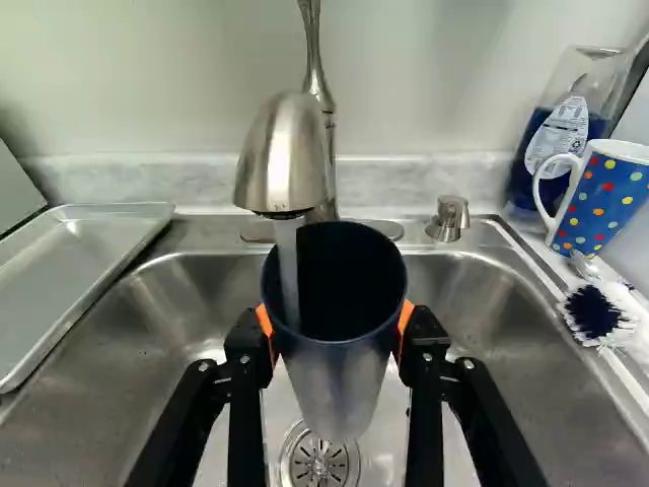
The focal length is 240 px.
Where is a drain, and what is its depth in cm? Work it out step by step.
Location: (311, 462)
Endpoints: (281, 454), (359, 454)
Size in pixels = 359 - 281 = 78 px
True size ≈ 11.3 cm
Depth = focal length * true size / size in pixels = 240 * 11.3 / 78 = 34.8 cm
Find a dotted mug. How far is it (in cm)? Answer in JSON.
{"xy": [606, 190], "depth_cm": 27.5}
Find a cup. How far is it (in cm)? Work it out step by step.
Location: (350, 266)
Endpoints: (334, 221), (334, 440)
Size in pixels = 440 - 221 = 219 px
True size ≈ 15.7 cm
Depth = focal length * true size / size in pixels = 240 * 15.7 / 219 = 17.2 cm
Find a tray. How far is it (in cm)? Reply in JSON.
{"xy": [59, 263], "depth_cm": 34.3}
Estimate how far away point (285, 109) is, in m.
0.136
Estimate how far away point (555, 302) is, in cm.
28.1
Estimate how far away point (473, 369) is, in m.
0.115
